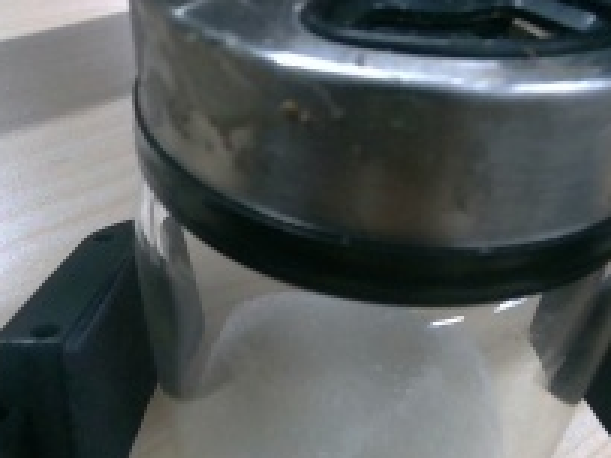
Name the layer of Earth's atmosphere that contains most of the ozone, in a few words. The stratosphere
How far does the camera sit from the point at (34, 444)? 73 millimetres
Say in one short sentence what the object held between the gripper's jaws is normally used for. It is normally used for storing and dispensing something like sugar or salt.
Given 90 millimetres, is the point at (443, 329) nearer the camera than that? Write 1 for yes and 0 for no. 1
How far from the camera would you say the steel lid near (395, 122) is? 51 millimetres
Guess how far the point at (97, 191) is from the lens. 272 millimetres
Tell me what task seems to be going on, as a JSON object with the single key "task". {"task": "grasping a clear jar with a metal lid"}
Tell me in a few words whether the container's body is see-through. Yes, it's transparent.
